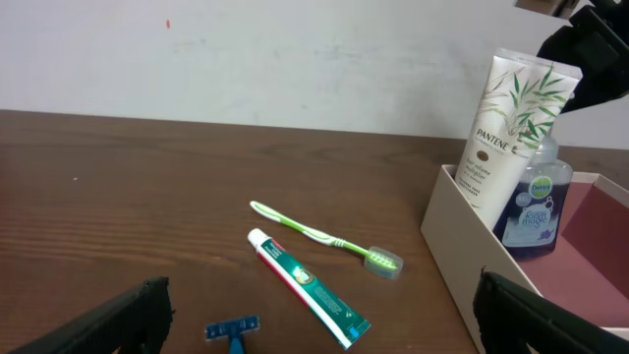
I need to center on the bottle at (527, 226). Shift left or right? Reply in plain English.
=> For the bottle at (527, 226), it's right.
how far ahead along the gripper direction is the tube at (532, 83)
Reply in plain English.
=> About 18.4 centimeters, forward only.
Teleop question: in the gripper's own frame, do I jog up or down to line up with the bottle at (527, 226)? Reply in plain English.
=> Move down.
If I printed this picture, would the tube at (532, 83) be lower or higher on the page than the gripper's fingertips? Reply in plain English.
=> The tube at (532, 83) is higher in the picture.
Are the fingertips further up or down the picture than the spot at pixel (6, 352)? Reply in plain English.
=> In the picture, the fingertips appear further up.
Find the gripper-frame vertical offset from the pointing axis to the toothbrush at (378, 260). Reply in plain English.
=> Shift 14.3 centimeters down.
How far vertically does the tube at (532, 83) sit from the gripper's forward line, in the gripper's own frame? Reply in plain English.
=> A correction of 3.0 centimeters up.
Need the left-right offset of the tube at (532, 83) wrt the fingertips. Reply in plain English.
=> It comes to 16.9 centimeters to the right.
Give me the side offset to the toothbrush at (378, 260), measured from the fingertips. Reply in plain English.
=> Looks like 6.3 centimeters to the right.
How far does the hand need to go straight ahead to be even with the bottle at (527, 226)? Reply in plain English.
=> Something like 19.0 centimeters.
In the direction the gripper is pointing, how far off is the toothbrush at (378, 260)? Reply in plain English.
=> Estimated 18.0 centimeters.
